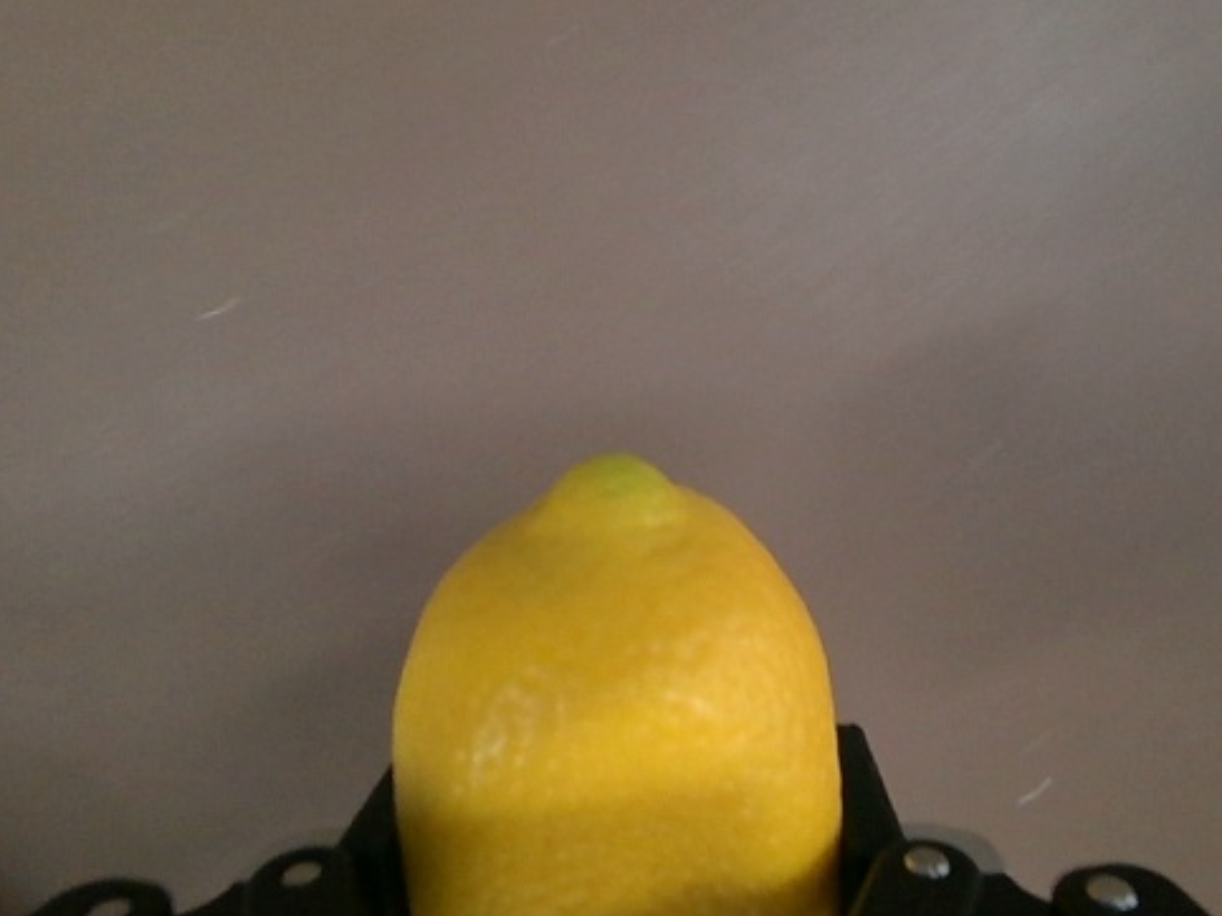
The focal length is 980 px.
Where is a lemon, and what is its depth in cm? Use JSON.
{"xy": [613, 722], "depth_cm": 10.9}
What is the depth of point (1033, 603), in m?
0.28
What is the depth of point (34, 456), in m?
0.26
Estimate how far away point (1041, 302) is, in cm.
26.9
